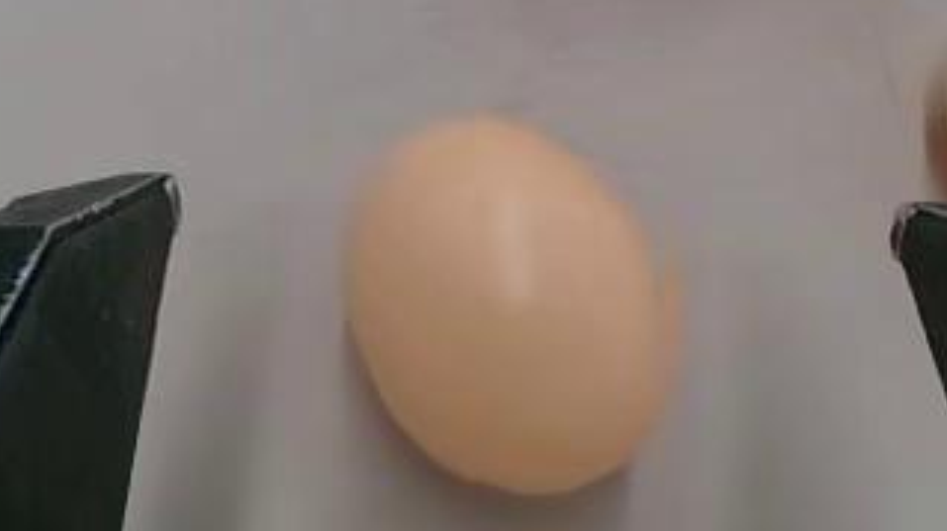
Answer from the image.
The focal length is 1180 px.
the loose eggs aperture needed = 1.4 inches.
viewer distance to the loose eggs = 5.0 inches.
